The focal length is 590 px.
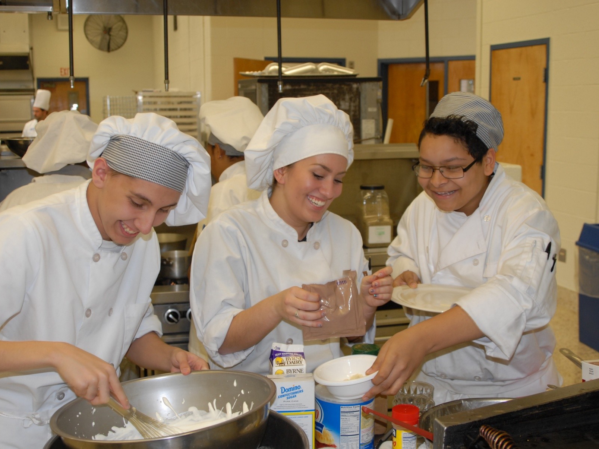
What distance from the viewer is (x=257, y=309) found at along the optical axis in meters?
1.57

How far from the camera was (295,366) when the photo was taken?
1328mm

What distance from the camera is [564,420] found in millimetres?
1070

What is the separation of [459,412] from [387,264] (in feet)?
3.63

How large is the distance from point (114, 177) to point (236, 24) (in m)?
6.17

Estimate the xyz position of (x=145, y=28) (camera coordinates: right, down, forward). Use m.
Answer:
(-2.80, -3.57, 10.74)

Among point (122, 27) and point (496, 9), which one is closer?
point (496, 9)

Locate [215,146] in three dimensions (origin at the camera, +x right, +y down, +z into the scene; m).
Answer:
(-0.46, -0.42, 3.19)

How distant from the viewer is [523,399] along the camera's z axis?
1.09 meters

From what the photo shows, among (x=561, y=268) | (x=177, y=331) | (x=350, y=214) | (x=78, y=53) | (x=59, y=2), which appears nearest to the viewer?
(x=59, y=2)

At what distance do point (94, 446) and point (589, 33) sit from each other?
5034mm

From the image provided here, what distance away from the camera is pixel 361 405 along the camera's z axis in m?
1.24

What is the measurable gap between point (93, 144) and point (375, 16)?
1438 mm

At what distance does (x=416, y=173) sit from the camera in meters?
1.87

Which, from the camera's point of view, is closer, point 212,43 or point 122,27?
point 212,43

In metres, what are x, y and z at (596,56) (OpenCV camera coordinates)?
(2.40, -1.36, 4.67)

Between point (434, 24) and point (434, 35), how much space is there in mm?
151

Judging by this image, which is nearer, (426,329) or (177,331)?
(426,329)

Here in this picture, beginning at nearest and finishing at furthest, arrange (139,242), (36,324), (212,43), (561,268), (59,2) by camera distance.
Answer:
(36,324) → (139,242) → (59,2) → (561,268) → (212,43)

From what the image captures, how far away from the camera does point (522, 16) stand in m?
5.64

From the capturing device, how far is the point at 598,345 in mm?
4215

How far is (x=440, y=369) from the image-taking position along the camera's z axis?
1.86 m

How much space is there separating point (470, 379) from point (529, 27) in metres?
4.72
